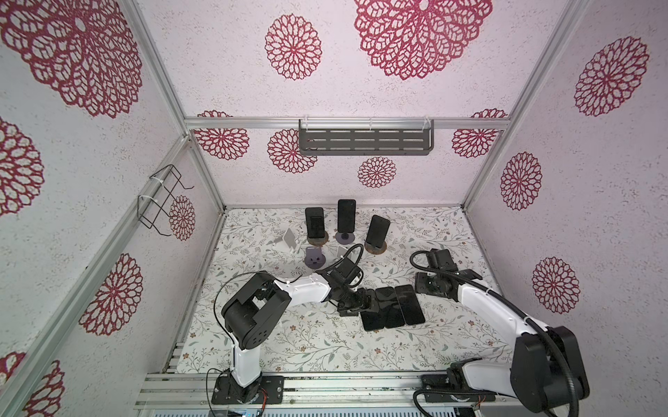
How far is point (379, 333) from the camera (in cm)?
86.7
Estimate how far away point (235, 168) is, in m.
1.119
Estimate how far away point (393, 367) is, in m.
0.799
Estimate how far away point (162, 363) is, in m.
0.852
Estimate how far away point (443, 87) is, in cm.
87.1
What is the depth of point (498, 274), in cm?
105.4
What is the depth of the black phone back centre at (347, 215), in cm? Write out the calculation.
True size ≈ 14.2 cm
Opposite edges: (347, 198), (347, 232)
Size in the image = 232 - 198 = 34 px
Focal length ≈ 260 px
Distance from the camera = focal length × true size / size in the image = 260 × 14.2 / 34 = 108.6 cm
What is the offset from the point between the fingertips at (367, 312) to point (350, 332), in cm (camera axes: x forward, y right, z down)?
-1.5, -6.0, 6.3
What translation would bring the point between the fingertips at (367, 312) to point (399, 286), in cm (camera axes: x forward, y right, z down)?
9.4, 13.4, -6.6
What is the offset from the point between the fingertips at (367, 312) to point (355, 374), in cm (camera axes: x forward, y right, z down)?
-9.2, -4.9, 16.1
